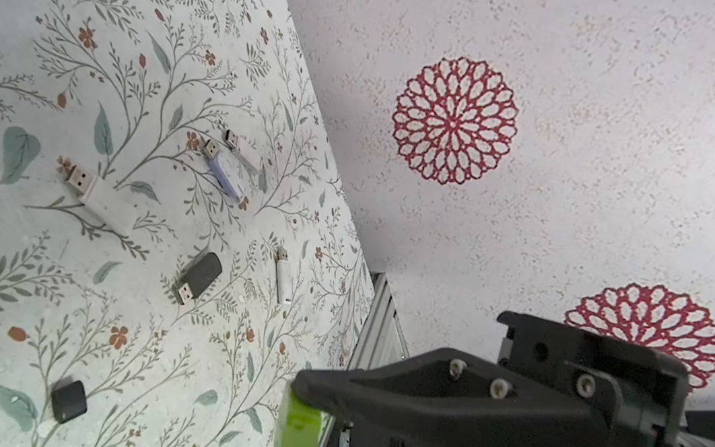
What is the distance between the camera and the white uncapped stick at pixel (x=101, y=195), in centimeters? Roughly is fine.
about 27 cm

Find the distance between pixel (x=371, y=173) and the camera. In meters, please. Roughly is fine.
about 0.75 m

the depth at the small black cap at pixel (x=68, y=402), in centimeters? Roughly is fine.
about 23 cm

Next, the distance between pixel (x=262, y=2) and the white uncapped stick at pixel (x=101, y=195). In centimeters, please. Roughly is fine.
about 35 cm

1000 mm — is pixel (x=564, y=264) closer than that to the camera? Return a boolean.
true

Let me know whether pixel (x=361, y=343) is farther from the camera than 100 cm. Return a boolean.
false

